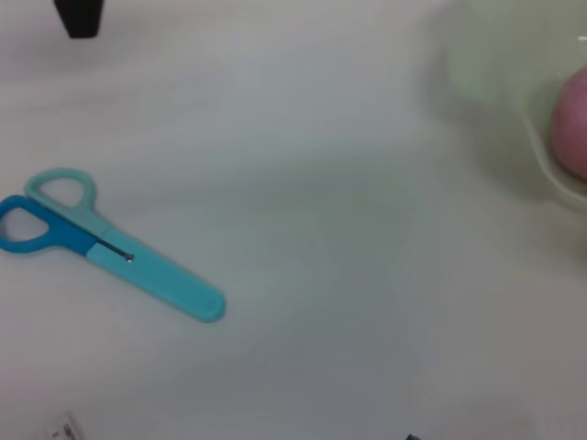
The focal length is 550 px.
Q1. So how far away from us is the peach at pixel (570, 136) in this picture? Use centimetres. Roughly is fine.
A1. About 27cm.

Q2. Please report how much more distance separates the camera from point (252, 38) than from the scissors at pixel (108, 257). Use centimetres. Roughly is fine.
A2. Looks like 10cm.

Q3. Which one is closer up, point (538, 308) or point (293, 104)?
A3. Point (538, 308) is the nearer one.

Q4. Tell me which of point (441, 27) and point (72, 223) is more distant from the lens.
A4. Point (441, 27) sits farther back.

